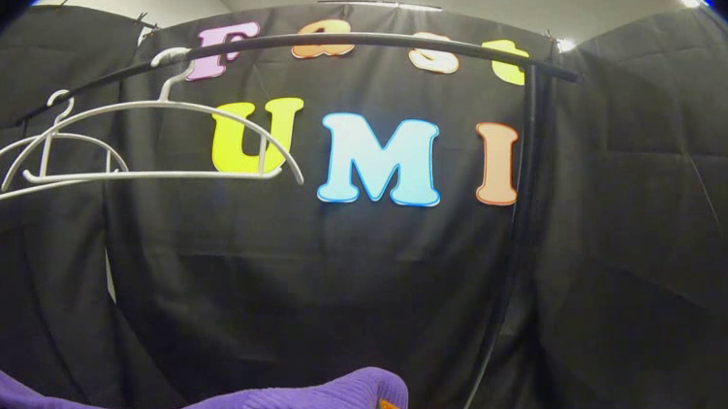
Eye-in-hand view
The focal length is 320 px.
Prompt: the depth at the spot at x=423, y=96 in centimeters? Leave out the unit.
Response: 93.9

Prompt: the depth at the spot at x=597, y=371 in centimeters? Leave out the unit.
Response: 53.8

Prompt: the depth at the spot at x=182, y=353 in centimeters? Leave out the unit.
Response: 87.5

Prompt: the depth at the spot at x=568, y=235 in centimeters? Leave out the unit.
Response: 78.5

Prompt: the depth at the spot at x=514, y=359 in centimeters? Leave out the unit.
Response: 95.7

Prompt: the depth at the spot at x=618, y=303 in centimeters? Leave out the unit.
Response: 54.5

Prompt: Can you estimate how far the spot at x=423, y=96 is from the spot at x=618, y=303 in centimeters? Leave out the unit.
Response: 88.1

